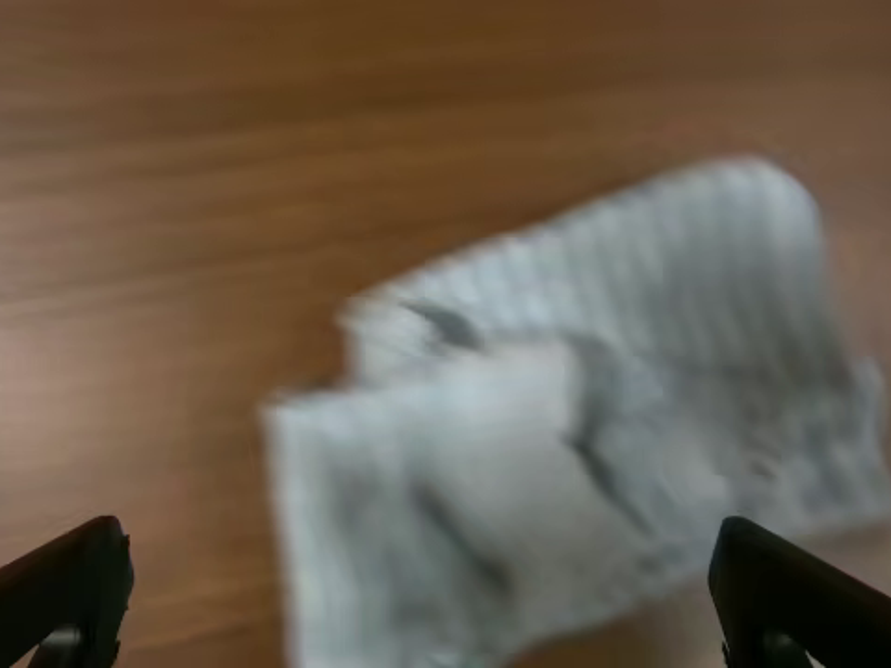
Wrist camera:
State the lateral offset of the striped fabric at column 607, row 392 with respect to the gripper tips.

right 62mm

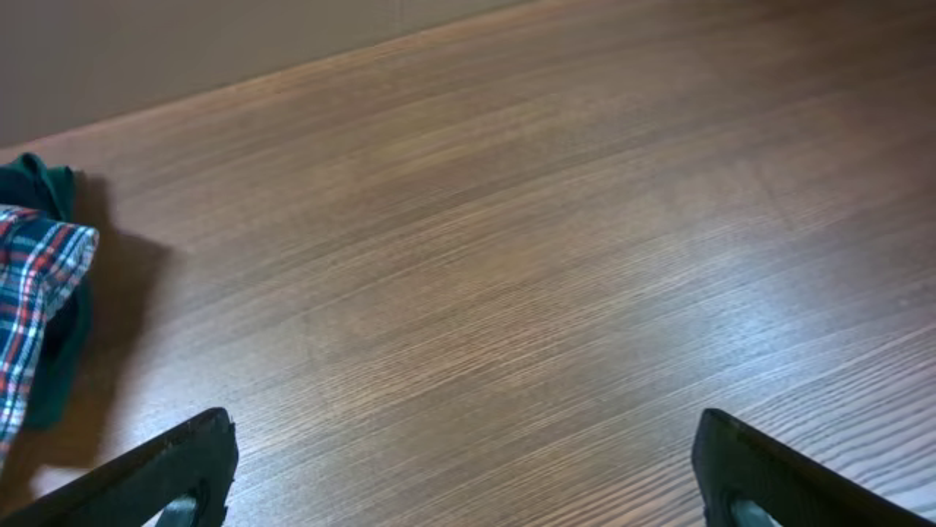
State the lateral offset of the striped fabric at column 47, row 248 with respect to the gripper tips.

left 318mm

